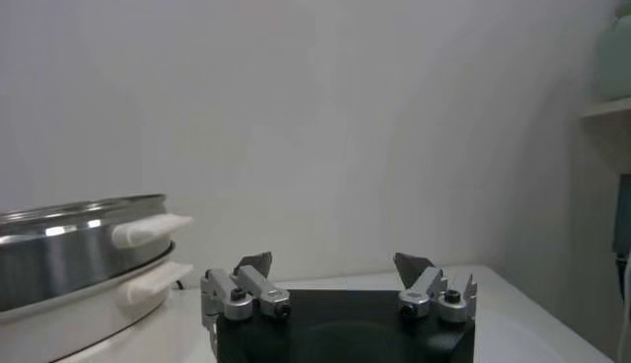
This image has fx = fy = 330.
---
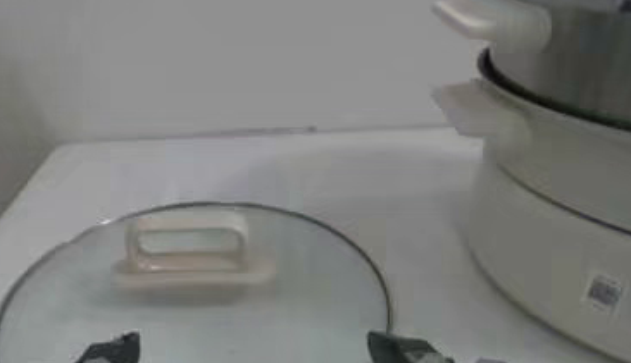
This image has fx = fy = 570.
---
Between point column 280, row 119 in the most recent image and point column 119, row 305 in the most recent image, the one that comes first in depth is point column 119, row 305 in the most recent image.
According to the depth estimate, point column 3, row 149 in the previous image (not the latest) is 68.4cm from the camera.
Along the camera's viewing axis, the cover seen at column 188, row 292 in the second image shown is 42.0cm out.
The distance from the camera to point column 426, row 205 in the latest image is 55.8cm.
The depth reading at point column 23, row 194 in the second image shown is 56.3cm.
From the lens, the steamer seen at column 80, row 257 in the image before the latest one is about 29.4cm away.
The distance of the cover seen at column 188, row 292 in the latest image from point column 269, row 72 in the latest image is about 34.3cm.
